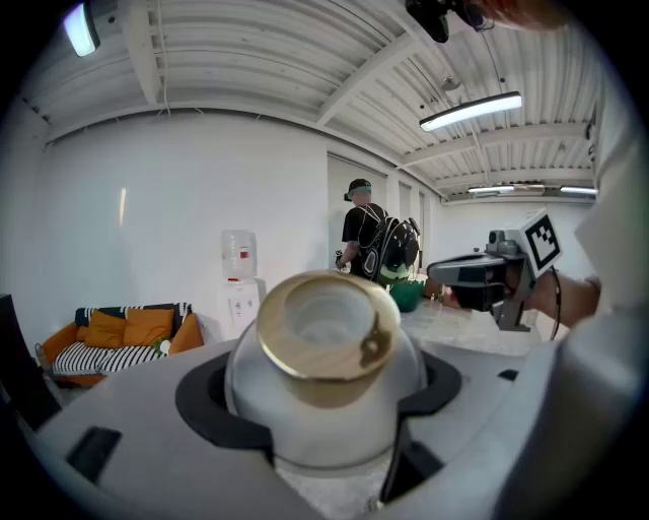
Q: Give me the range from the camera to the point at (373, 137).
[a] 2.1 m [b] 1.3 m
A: a
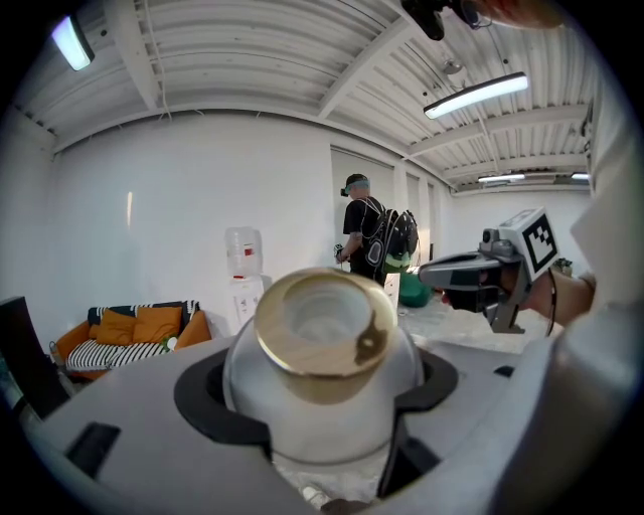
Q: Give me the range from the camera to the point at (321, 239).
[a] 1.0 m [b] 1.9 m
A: b
